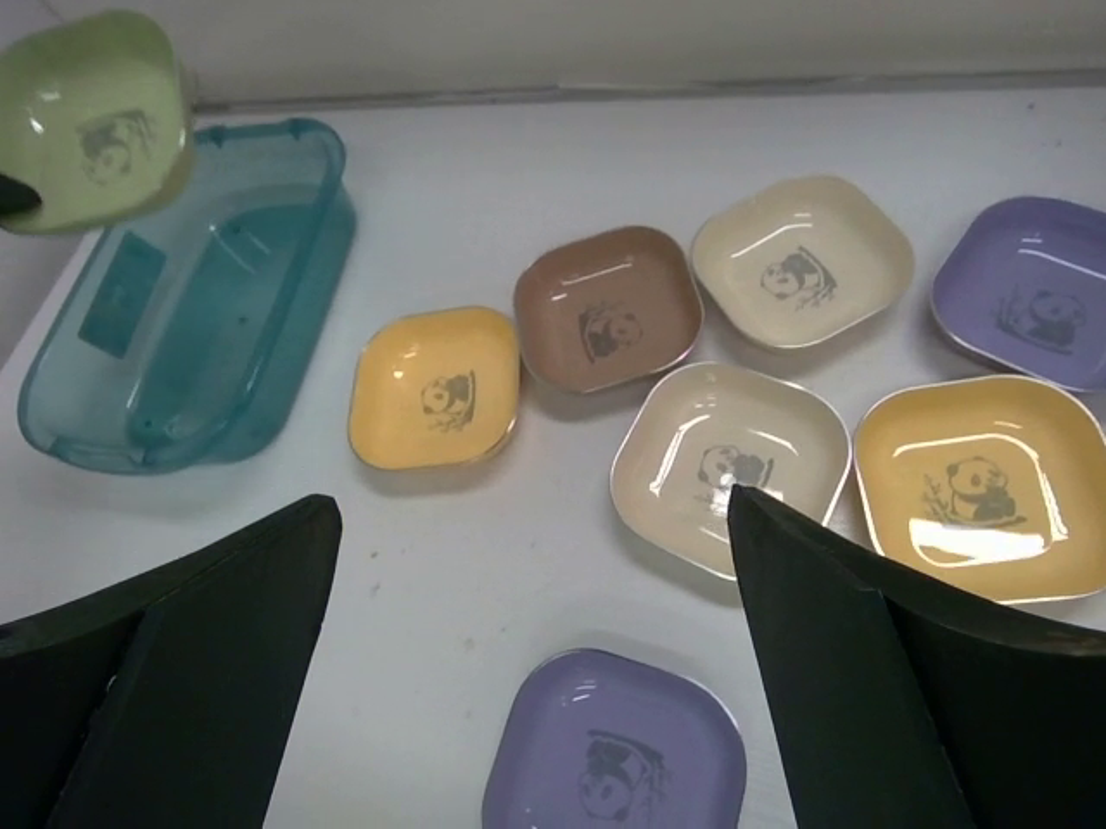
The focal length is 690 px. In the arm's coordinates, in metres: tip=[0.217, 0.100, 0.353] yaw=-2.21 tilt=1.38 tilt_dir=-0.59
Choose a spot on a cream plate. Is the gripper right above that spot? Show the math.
Cream plate: at (716, 427)
Spot straight below the gripper: (678, 692)
Offset right in the picture: about 0.043 m
Offset up in the picture: about 0.183 m
Picture right, in the arm's axes = (cos(yaw), sin(yaw)) = (cos(-2.21), sin(-2.21)) = (-0.597, -0.803)
Picture up, in the arm's axes = (-sin(yaw), cos(yaw)) = (0.803, -0.597)
Move = offset right * picture right + offset up * picture up = 0.043 * (-0.597, -0.803) + 0.183 * (0.803, -0.597) = (0.121, -0.144) m
Target = tip + move = (0.217, 0.100) + (0.121, -0.144) = (0.338, -0.044) m
Distance to move = sqrt(0.121^2 + (-0.144)^2) = 0.188 m
Lined up (within 0.02 m)? 0.188 >= 0.02, so no
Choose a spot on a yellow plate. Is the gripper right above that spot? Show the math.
Yellow plate: at (436, 387)
Spot straight below the gripper: (678, 692)
Offset right in the picture: about -0.182 m
Offset up in the picture: about 0.250 m
Picture right, in the arm's axes = (cos(yaw), sin(yaw)) = (cos(-2.21), sin(-2.21)) = (-0.597, -0.803)
Picture up, in the arm's axes = (-sin(yaw), cos(yaw)) = (0.803, -0.597)
Move = offset right * picture right + offset up * picture up = -0.182 * (-0.597, -0.803) + 0.250 * (0.803, -0.597) = (0.309, -0.003) m
Target = tip + move = (0.217, 0.100) + (0.309, -0.003) = (0.526, 0.097) m
Distance to move = sqrt(0.309^2 + (-0.003)^2) = 0.309 m
Lined up (within 0.02 m)? 0.309 >= 0.02, so no
